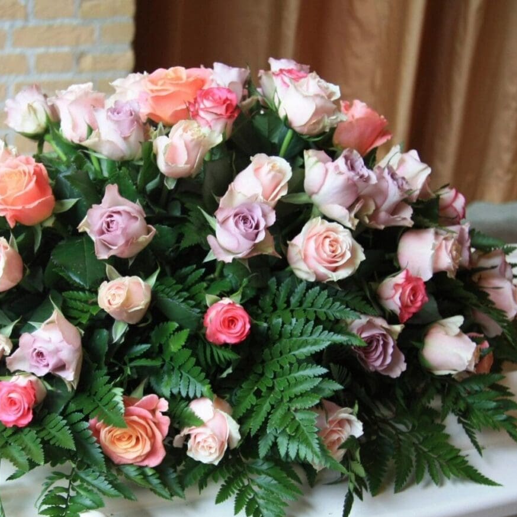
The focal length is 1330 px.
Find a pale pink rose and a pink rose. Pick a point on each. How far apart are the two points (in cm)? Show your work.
Pale pink rose: at (117, 226), depth ≈ 118.3 cm
Pink rose: at (136, 433), depth ≈ 118.5 cm
Offset in the image plane ≈ 18.5 cm
Depth offset = 118.5 - 118.3 = 0.2 cm
Total distance = √(offset in the image plane² + depth offset²) = √(18.5² + 0.2²) = 18.5 cm
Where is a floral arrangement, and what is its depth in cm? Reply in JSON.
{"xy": [171, 307], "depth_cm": 122.4}
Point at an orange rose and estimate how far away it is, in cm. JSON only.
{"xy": [19, 191], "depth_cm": 120.0}
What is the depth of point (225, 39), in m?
3.220
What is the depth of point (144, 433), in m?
1.187
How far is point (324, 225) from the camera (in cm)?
122.4
